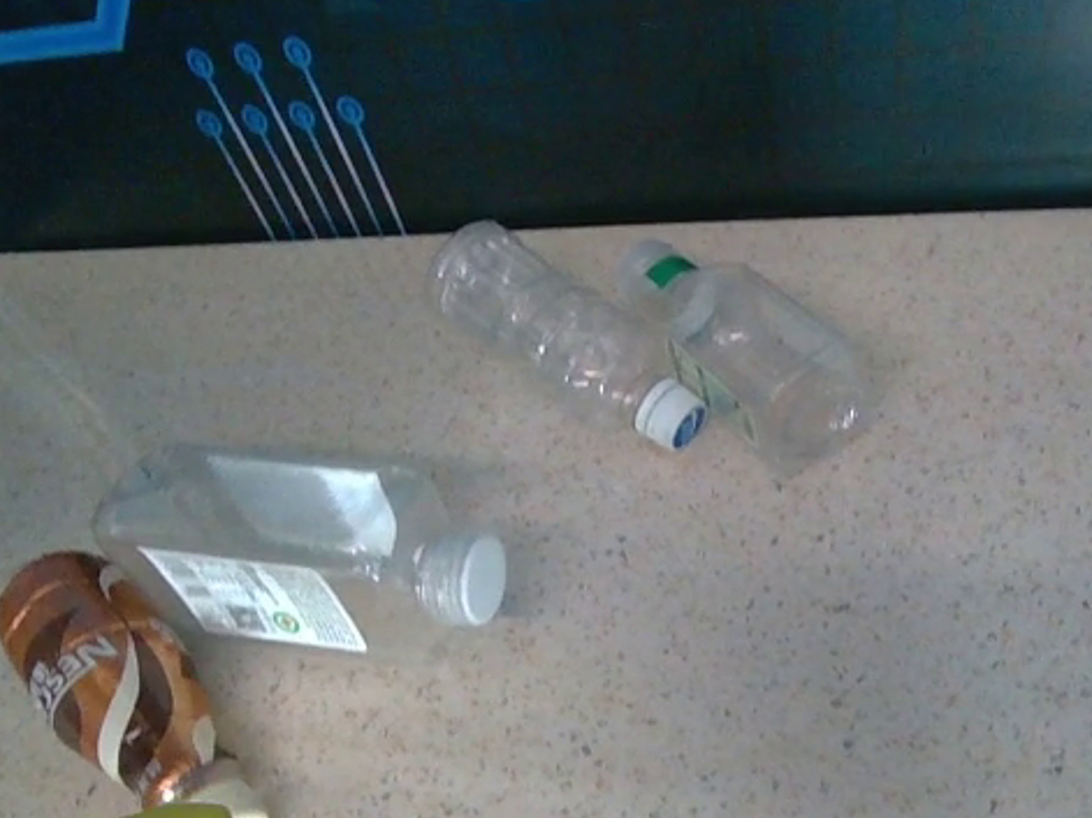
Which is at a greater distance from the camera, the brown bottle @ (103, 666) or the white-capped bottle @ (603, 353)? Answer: white-capped bottle
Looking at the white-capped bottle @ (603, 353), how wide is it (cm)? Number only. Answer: 5
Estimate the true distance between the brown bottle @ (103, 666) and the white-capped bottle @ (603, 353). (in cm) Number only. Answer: 25
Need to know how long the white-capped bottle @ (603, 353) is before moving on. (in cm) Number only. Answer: 17
